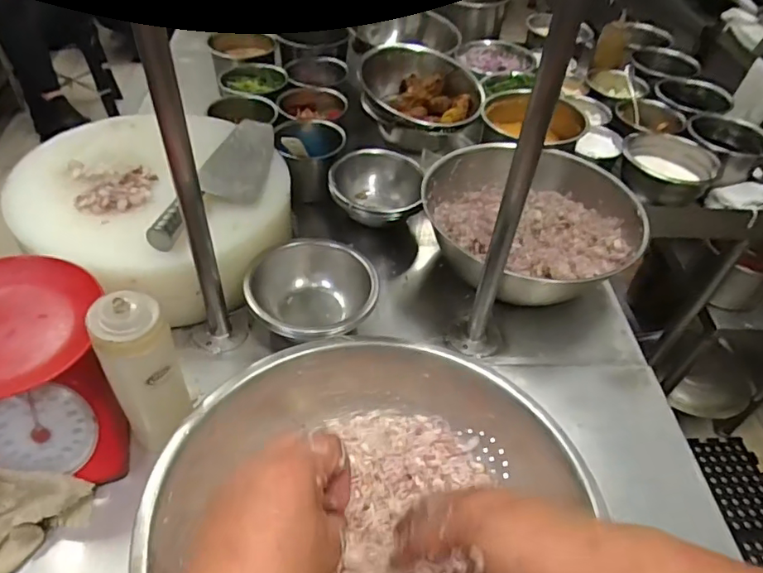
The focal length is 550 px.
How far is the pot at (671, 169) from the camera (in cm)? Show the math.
Edge pixels: (620, 169), (721, 169)
Real size ≈ 19.0 cm
Size in the image = 721 - 620 = 101 px
Distance from the camera = focal length × real size / size in the image = 550 × 19.0 / 101 = 103.5 cm
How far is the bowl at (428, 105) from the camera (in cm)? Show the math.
Edge pixels: (361, 98), (483, 98)
Real size ≈ 22.3 cm
Size in the image = 483 - 361 = 122 px
Distance from the camera = focal length × real size / size in the image = 550 × 22.3 / 122 = 100.5 cm
